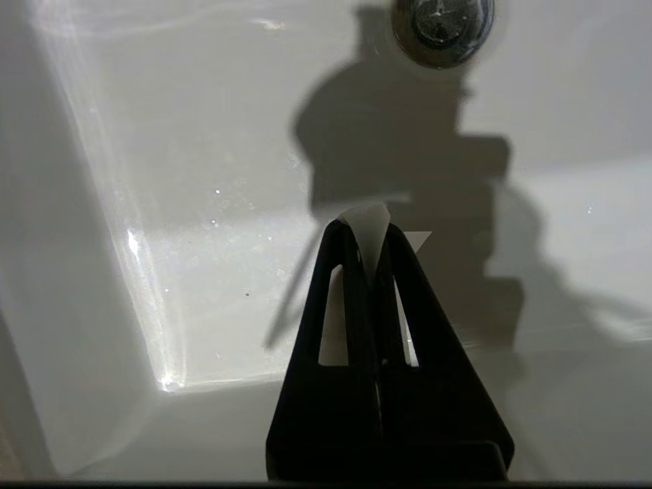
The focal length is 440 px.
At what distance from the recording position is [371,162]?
0.28 m

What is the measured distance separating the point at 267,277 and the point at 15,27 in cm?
20.4

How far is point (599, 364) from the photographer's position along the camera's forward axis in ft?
0.87

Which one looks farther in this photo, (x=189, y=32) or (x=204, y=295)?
(x=204, y=295)

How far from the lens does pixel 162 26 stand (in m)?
0.25

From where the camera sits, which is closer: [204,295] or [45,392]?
[45,392]

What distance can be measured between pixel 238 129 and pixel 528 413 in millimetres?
244

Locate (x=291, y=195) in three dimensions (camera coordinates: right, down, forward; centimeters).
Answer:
(-2.2, -3.2, 29.2)

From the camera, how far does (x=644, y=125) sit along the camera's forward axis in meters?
0.25

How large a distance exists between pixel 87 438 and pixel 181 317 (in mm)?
91

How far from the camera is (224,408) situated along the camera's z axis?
0.30 meters

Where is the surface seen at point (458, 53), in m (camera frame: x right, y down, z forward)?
(0.077, -0.111, 0.255)

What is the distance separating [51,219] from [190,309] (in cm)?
10.3

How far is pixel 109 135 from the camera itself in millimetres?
279

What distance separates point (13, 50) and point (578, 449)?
37.4 cm

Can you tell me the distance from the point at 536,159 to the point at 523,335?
112 millimetres

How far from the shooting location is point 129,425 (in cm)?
29.7

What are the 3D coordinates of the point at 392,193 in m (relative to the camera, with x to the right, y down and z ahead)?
(0.043, -0.033, 0.284)

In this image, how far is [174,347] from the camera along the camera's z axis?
1.048 ft

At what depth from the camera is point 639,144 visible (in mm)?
253
